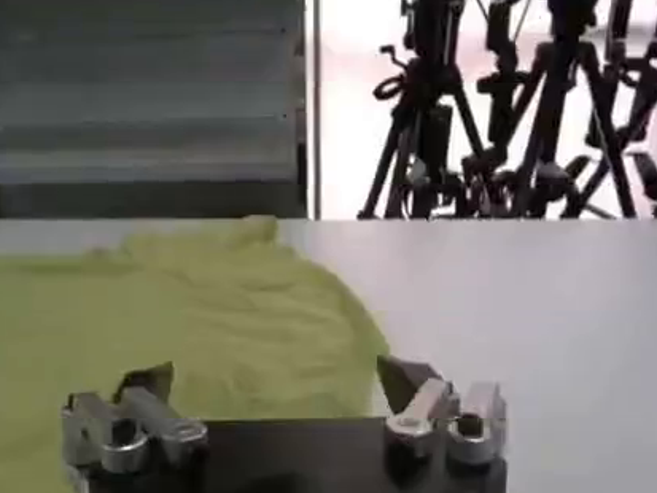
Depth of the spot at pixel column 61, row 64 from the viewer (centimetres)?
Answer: 126.4 cm
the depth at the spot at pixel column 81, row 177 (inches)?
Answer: 39.7 in
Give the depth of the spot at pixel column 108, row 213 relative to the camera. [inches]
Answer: 53.9 in
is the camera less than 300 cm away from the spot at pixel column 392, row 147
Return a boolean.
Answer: true
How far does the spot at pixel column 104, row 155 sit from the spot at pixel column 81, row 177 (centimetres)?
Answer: 8.5 cm
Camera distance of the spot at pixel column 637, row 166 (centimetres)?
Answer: 128.9 cm
